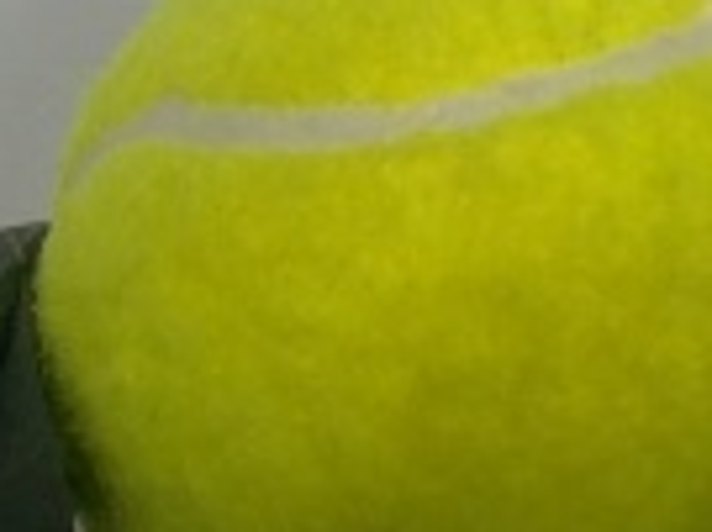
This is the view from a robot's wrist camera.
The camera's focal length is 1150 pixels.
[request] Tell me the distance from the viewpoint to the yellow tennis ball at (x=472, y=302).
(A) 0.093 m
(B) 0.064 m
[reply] (B)
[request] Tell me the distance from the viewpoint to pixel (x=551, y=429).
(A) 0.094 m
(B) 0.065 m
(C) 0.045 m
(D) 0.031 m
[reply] (B)
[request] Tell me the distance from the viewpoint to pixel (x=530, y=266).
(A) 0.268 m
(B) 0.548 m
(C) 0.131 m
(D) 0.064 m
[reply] (D)
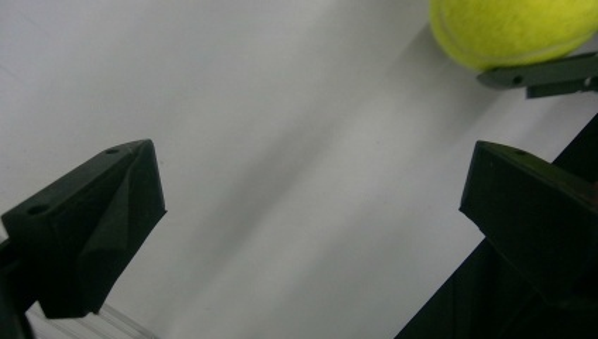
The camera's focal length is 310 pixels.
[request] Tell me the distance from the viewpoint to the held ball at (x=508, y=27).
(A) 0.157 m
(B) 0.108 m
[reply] (B)
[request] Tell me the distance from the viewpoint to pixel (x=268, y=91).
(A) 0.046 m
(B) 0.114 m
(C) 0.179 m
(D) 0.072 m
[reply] (C)
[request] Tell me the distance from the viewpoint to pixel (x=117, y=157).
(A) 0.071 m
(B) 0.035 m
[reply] (A)
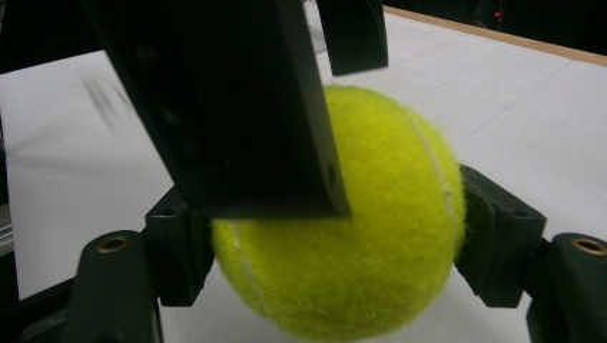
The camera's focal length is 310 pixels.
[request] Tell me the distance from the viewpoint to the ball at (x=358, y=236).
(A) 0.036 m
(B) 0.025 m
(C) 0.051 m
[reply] (C)
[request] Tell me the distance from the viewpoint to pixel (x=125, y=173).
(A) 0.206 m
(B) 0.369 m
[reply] (A)
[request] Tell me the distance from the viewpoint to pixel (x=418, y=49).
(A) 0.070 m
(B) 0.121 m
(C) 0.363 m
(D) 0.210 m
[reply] (C)
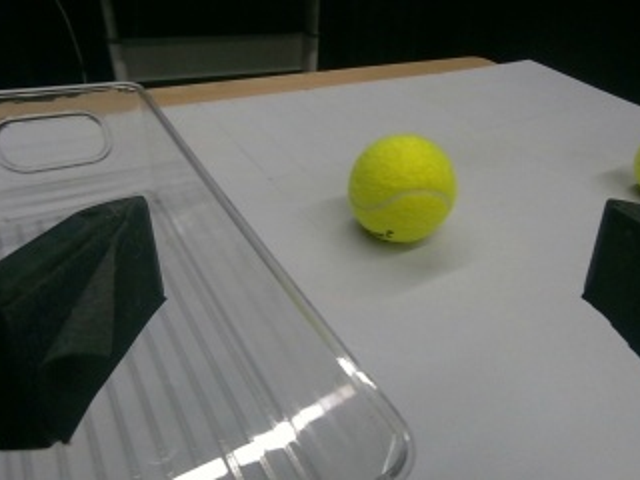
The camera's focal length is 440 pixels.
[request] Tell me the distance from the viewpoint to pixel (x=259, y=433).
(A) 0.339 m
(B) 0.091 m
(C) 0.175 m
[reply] (C)
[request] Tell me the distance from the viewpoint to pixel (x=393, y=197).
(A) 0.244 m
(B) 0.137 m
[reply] (A)
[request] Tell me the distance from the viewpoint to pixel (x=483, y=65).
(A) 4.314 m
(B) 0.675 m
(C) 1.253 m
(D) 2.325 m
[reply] (B)
